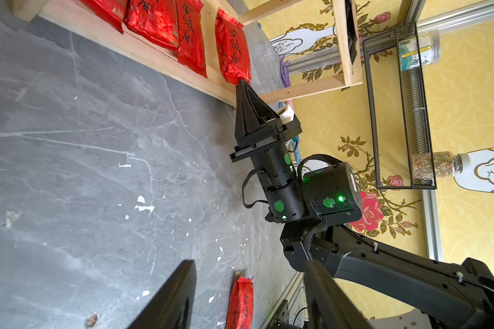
Input: What move in the plane normal to the approach direction makes the tool tip face the red foil packet @ (240, 314) head-on? Tell me briefly.
Output: Shift it 1.1 cm left and 28.7 cm down.
Input: If we only count the gripper's forward direction, how far is the red tea bag @ (189, 5) from the fingertips? Tell me briefly.
Output: That'd be 25.5 cm.
Input: Distance of the red foil packet @ (240, 314) from the lens? Tell me briefly.
Output: Approximately 34.1 cm.
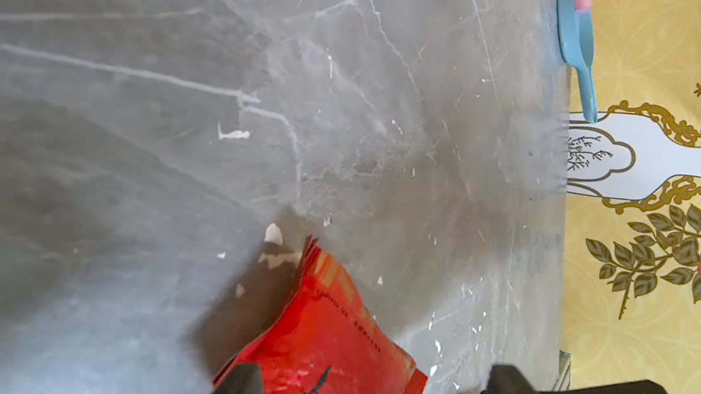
Input: If we only count the gripper's forward direction, how far is the red tea bag @ (345, 385) from the fingertips? Tell me briefly.
Output: That'd be 3.9 cm.
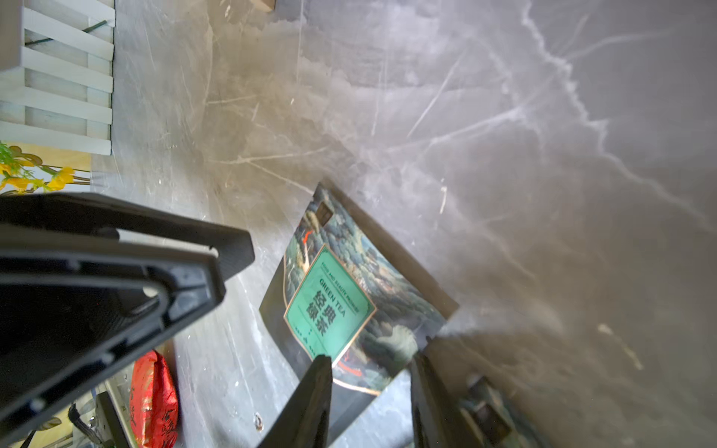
Input: If we only count the gripper's forward direction, how far is the red packet from the fingertips? Tell me briefly.
Output: That'd be 7.0 cm.
